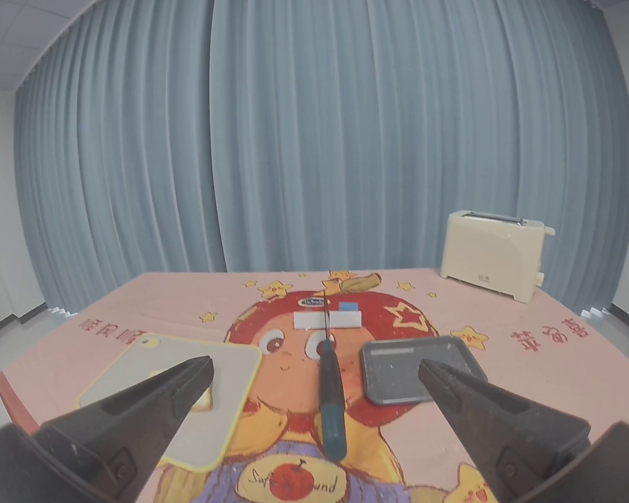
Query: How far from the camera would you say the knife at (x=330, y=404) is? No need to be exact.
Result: 17 centimeters
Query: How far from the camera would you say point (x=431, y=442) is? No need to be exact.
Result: 16 centimeters
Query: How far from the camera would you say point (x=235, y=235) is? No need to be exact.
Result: 110 centimeters
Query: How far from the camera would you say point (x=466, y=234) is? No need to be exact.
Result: 43 centimeters
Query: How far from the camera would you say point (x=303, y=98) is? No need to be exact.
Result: 88 centimeters
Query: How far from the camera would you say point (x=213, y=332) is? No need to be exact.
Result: 36 centimeters
